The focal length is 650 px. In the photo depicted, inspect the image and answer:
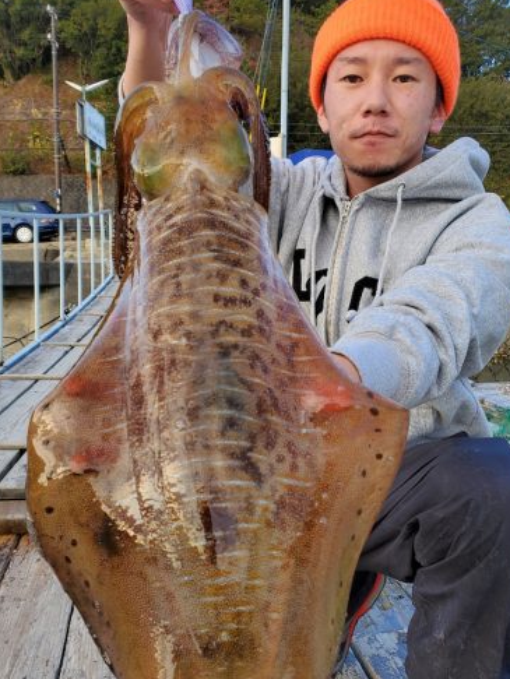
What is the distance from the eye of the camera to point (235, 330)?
39.3 inches

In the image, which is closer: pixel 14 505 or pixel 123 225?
pixel 123 225

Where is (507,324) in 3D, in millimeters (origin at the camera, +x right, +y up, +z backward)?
(679, 39, -1737)

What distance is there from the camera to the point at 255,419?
0.95 m

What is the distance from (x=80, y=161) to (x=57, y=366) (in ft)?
158

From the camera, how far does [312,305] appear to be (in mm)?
2340

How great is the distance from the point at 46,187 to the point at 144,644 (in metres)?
48.2

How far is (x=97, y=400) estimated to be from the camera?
98 cm

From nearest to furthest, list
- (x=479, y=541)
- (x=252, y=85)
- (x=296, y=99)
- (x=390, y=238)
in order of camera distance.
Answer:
(x=252, y=85) < (x=479, y=541) < (x=390, y=238) < (x=296, y=99)

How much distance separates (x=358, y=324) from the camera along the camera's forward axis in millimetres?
1378

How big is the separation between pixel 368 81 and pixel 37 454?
1723 mm

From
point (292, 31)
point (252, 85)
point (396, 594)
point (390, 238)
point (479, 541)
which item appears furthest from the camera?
point (292, 31)

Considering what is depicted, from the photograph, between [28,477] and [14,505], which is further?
[14,505]

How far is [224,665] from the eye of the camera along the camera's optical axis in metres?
0.89

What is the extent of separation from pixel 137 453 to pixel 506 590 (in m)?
1.13

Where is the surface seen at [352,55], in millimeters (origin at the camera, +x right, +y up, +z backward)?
(331, 961, -2190)

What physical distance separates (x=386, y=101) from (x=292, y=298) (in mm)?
1240

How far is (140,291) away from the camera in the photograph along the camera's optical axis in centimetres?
107

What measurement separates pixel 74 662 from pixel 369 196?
6.09 ft

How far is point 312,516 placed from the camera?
0.94 m

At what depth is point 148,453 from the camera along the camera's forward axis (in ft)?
3.09

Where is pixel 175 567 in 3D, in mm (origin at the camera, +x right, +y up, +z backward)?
(-110, -317, -902)

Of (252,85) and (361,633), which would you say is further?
(361,633)
